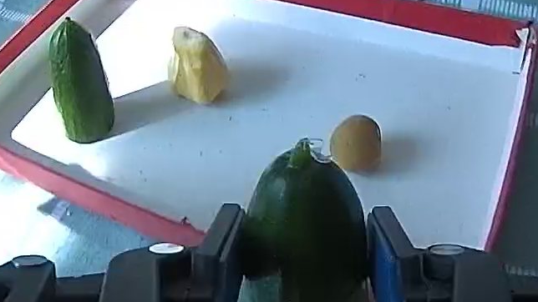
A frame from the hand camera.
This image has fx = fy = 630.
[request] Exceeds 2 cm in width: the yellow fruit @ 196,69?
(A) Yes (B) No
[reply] (A) Yes
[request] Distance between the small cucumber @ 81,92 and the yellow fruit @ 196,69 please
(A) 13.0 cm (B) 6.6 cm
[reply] (B) 6.6 cm
